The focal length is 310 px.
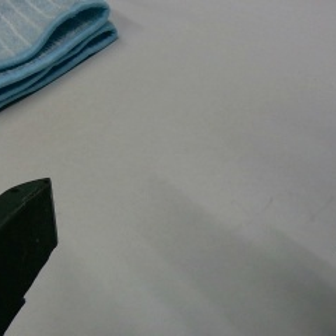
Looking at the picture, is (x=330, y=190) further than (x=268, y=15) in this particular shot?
No

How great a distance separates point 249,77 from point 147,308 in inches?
5.70

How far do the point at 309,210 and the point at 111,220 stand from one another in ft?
0.31

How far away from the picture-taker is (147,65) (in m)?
0.22

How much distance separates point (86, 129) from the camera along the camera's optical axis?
0.637 ft

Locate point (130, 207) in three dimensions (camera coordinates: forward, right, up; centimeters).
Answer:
(15.4, -1.9, -2.0)

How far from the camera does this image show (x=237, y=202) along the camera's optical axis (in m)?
0.14

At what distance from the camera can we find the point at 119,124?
0.19 meters

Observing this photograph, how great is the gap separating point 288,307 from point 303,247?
25 mm

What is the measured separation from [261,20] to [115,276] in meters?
0.20

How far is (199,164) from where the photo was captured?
16.1 cm

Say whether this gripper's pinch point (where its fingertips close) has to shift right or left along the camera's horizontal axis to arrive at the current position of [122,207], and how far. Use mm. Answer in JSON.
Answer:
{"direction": "left", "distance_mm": 32}

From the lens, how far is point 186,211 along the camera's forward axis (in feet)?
0.48

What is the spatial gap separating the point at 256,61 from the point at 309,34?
0.139ft

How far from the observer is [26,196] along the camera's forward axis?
0.246 feet

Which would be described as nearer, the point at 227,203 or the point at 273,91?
the point at 227,203

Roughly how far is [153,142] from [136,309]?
0.09 meters

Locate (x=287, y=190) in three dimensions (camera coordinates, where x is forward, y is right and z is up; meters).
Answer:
(0.141, 0.056, -0.011)

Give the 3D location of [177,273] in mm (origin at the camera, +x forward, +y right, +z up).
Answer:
(130, 4, -45)

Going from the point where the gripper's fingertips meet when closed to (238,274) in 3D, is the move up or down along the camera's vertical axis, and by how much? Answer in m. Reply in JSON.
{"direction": "down", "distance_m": 0.038}

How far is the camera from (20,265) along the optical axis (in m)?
0.07

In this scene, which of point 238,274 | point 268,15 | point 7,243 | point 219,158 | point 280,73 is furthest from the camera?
point 268,15

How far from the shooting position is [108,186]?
0.539 feet

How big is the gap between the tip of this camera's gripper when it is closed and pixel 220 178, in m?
0.04

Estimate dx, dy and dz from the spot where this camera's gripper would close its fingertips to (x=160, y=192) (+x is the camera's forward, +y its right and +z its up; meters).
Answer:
(0.043, -0.013, -0.006)

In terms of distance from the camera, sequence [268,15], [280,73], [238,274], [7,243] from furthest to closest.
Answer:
[268,15] → [280,73] → [238,274] → [7,243]

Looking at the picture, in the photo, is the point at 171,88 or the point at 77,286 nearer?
the point at 77,286
